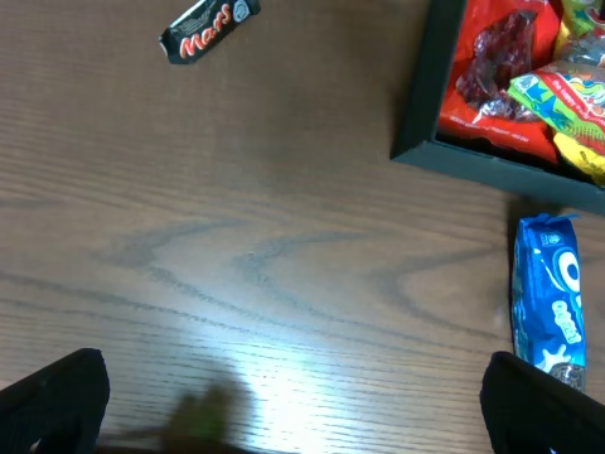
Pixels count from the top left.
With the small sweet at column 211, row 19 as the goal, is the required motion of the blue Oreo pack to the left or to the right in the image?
left
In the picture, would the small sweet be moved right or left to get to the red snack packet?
right
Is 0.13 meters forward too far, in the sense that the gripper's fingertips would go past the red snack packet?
No
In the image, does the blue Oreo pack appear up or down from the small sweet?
down
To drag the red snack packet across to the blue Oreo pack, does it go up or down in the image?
down
